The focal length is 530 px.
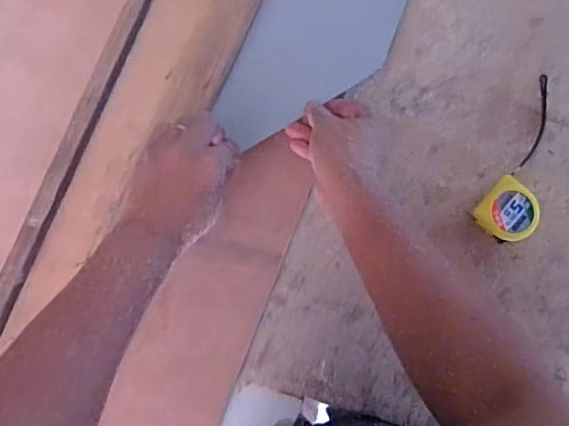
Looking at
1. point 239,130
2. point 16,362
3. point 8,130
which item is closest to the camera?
point 16,362

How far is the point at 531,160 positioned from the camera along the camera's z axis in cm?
58.1

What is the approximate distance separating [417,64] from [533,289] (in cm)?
29.9

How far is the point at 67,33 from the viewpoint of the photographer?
2.097 ft

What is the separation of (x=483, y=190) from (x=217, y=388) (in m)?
0.363

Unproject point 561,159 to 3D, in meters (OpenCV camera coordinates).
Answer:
(0.333, -0.064, 0.579)

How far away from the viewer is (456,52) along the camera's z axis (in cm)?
59.6

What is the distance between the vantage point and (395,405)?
0.586 metres

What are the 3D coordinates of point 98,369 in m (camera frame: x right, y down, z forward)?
(-0.125, 0.109, 0.423)

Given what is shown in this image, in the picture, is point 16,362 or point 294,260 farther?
point 294,260

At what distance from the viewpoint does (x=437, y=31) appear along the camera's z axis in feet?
1.964

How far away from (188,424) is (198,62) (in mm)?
380

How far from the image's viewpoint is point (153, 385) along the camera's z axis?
23.89 inches

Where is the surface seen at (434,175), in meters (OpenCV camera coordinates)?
(0.178, -0.044, 0.595)

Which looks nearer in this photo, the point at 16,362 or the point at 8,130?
the point at 16,362

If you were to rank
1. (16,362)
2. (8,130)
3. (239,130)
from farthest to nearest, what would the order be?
(8,130)
(239,130)
(16,362)

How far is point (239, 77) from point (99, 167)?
0.171 m

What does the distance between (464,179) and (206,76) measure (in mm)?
311

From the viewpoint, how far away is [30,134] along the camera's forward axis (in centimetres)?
64.0

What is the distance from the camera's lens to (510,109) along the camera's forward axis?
0.587 metres

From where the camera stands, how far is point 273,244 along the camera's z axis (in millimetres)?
601

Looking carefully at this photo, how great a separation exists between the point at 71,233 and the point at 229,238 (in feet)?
0.507
